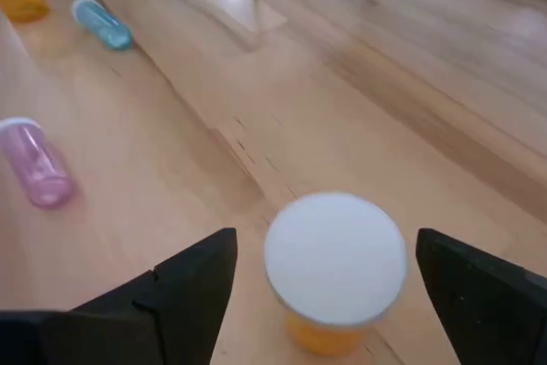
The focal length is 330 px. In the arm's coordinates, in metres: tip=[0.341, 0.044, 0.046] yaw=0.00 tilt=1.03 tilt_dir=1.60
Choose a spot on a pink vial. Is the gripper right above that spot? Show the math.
Pink vial: at (17, 134)
Spot straight below the gripper: (331, 239)
Error right in the image ≈ -0.188 m
Error up in the image ≈ 0.096 m
Image right, in the arm's axes = (cos(yaw), sin(yaw)) = (cos(0.00), sin(0.00)) = (1.000, 0.000)
Image up, in the arm's axes = (-sin(yaw), cos(yaw)) = (0.000, 1.000)
Move = error right × image right + error up × image up = -0.188 × (1.000, 0.000) + 0.096 × (0.000, 1.000) = (-0.188, 0.096) m
Target = tip + move = (0.341, 0.044) + (-0.188, 0.096) = (0.153, 0.140) m
Distance to move = √((-0.188)² + 0.096²) = 0.211 m
Lined up (within 0.02 m)? 0.211 ≥ 0.02, so no
